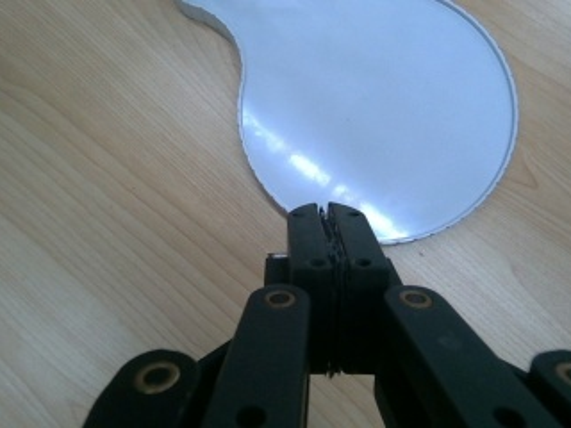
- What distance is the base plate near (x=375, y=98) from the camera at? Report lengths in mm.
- Depth: 238 millimetres.
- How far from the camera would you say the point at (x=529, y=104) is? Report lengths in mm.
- It's about 243 millimetres away.
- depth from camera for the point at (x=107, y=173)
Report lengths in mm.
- Looks like 254 millimetres.
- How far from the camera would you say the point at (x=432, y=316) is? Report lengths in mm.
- 66 millimetres or so.
